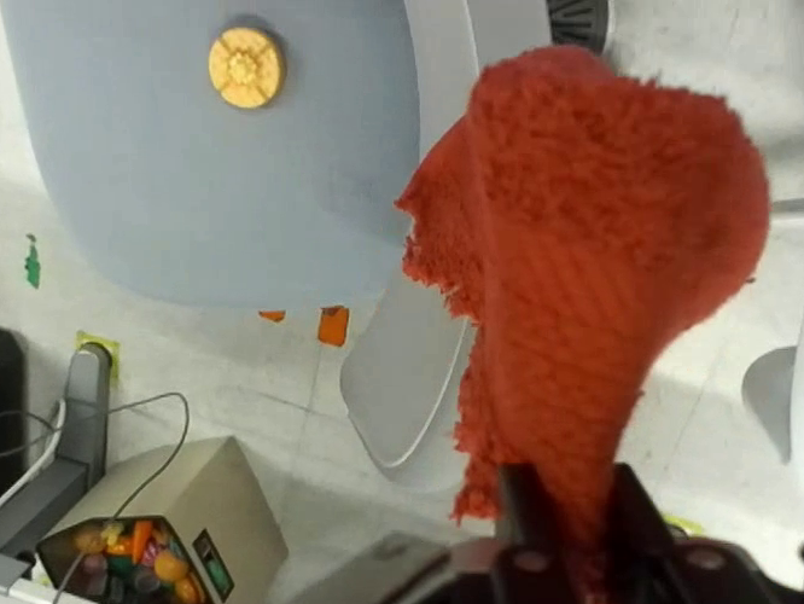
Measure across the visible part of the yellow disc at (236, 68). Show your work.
Real span ≈ 7.4 cm
Endpoints: (209, 68), (284, 68)
Span in pixels = 284 − 209 = 75 px
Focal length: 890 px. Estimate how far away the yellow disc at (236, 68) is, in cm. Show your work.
Distance from the camera = focal length × real span / span in pixels = 890 × 7.4 / 75 = 87.8 cm
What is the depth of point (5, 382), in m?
1.608
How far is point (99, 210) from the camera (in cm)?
98.5
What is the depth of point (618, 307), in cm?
14.4
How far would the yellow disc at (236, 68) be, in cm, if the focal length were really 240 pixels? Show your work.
Distance from the camera = focal length × real span / span in pixels = 240 × 7.4 / 75 = 23.7 cm
